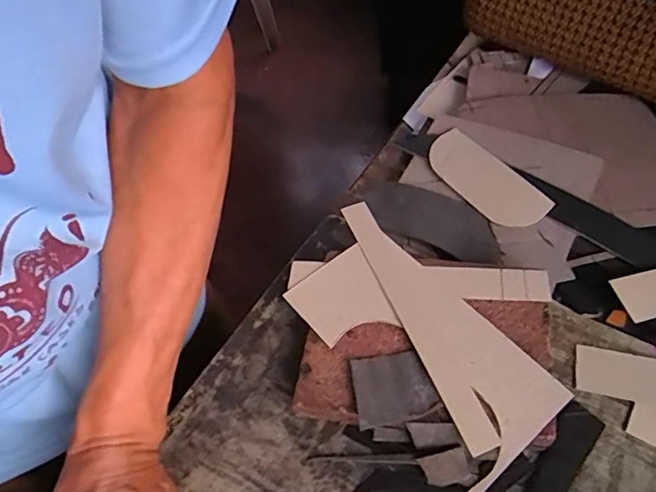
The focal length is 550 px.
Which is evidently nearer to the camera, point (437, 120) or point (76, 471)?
point (76, 471)

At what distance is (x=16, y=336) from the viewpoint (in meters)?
0.275

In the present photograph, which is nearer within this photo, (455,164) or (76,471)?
(76,471)

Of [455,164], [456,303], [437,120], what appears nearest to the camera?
[456,303]

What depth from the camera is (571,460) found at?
1.194 ft

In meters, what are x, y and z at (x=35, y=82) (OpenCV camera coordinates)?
(-0.113, -0.063, 0.219)

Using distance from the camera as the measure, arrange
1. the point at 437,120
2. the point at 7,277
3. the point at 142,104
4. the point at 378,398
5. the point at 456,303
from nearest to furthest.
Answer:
the point at 7,277
the point at 142,104
the point at 378,398
the point at 456,303
the point at 437,120

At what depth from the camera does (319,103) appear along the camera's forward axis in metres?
2.060

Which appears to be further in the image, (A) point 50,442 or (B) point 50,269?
(A) point 50,442

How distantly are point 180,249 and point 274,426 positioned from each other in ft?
0.508

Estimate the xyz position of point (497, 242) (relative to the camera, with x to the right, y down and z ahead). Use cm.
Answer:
(15.4, -0.4, 48.8)

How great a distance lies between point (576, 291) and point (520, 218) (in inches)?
3.28

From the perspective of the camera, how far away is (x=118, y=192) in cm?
32.4

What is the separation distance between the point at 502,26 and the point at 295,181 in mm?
1550

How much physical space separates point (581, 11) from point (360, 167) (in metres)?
1.345

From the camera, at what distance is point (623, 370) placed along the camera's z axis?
396 mm

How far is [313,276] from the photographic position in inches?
17.54

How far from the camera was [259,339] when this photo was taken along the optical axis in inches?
17.52

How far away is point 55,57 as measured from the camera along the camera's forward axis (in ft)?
0.729

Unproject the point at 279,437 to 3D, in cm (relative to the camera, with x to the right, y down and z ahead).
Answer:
(-3.5, 13.8, 39.5)

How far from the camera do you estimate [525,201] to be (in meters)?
0.498

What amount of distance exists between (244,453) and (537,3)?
1.847ft

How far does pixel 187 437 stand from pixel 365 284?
0.573ft
